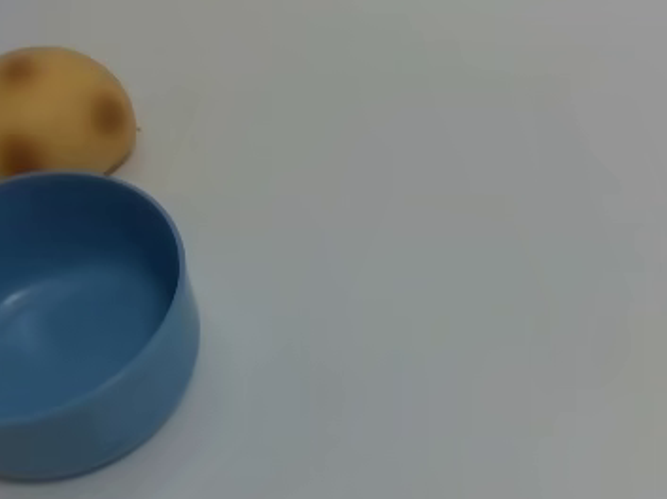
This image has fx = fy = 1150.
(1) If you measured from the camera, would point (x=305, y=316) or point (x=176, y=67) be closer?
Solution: point (x=305, y=316)
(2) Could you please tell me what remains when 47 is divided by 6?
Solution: The remainder is 5, because 6 times 7 is 42.
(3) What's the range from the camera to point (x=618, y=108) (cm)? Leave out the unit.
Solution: 53.0
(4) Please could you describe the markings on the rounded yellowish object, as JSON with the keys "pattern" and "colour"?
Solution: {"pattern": "spots", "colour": "brown"}
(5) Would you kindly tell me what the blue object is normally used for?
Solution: It is normally used for holding food or other small items.
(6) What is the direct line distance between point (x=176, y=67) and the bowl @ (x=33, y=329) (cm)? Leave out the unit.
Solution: 17.3
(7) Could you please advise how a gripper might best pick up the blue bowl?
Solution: Grip the side wall at the rim, with one finger inside and one outside, and lift it level.
